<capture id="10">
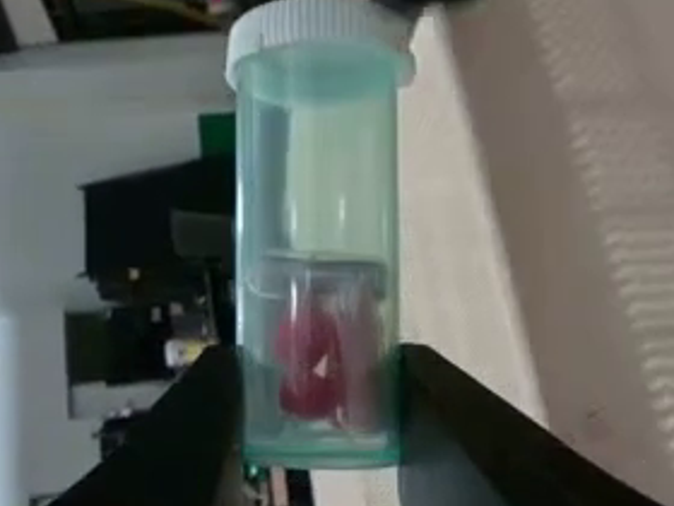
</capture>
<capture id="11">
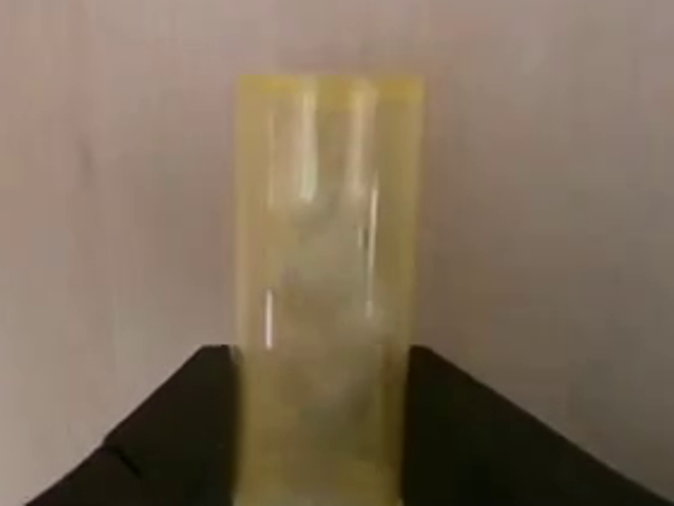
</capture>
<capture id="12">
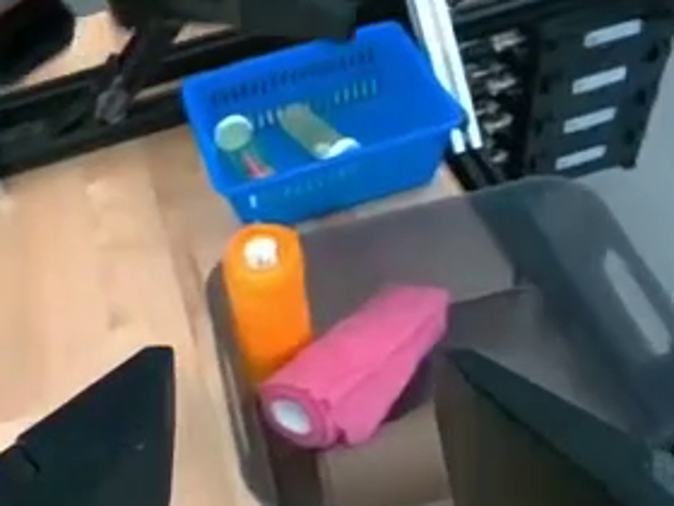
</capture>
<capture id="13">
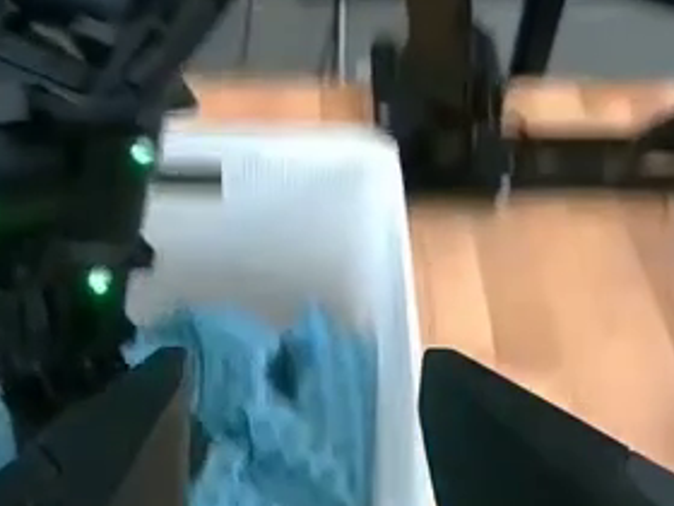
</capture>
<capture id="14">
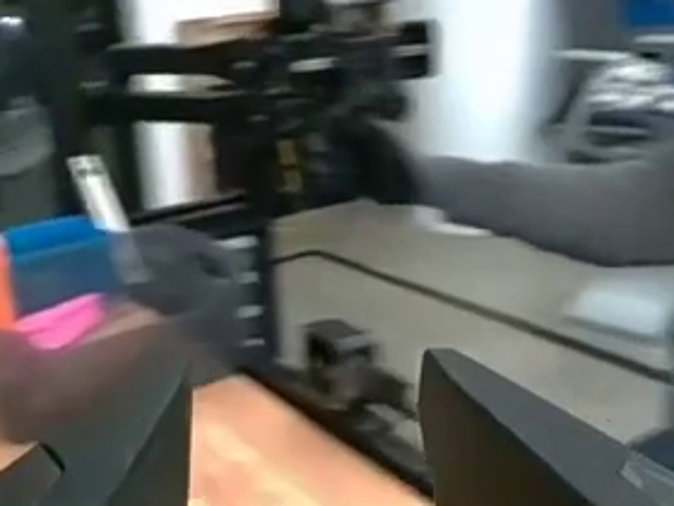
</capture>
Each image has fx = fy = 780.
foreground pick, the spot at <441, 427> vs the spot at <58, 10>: the spot at <441, 427>
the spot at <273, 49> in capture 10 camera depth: 3.8 inches
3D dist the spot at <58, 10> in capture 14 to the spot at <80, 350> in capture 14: 13.8 inches
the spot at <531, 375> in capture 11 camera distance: 5.3 inches
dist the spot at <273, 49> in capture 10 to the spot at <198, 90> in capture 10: 148.0 inches
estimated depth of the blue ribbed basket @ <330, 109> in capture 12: 20.0 inches
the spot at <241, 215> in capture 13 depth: 19.3 inches
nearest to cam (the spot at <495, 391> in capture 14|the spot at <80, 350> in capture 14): the spot at <495, 391> in capture 14
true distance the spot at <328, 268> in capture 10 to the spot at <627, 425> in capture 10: 3.8 inches
